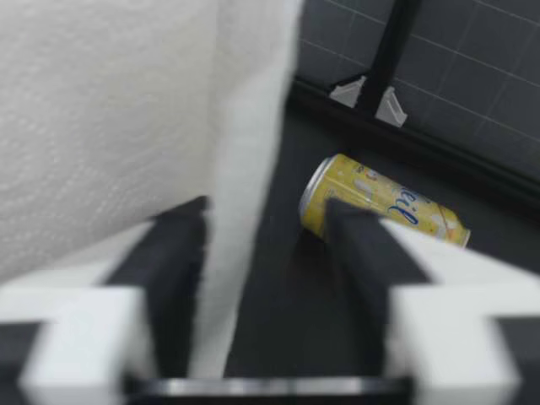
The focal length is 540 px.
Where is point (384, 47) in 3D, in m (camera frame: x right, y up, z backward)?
(0.112, 0.156, -0.516)

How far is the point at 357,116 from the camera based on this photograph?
0.555m

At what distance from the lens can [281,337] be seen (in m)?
0.370

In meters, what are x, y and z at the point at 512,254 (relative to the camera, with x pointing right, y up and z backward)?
(0.215, -0.039, -0.470)

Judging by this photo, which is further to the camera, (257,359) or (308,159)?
(308,159)

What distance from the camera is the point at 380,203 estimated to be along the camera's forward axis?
0.394m

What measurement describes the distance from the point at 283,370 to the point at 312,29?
350 millimetres

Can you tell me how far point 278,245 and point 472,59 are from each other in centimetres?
25.4

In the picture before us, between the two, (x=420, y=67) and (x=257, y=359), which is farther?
(x=420, y=67)

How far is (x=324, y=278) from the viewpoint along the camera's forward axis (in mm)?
416

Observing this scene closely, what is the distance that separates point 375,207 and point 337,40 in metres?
0.223

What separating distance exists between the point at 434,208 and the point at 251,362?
0.561 feet

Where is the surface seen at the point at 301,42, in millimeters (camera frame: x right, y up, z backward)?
(36, 175, -559)

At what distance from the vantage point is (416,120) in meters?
0.552

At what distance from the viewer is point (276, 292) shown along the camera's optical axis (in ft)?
1.306

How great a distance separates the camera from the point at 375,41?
1.709 feet

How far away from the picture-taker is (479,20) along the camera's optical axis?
0.472 meters

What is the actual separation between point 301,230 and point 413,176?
147mm

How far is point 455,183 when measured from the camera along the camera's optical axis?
528 millimetres

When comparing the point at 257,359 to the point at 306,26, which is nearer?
the point at 257,359

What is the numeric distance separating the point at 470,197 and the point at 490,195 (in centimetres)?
2.3
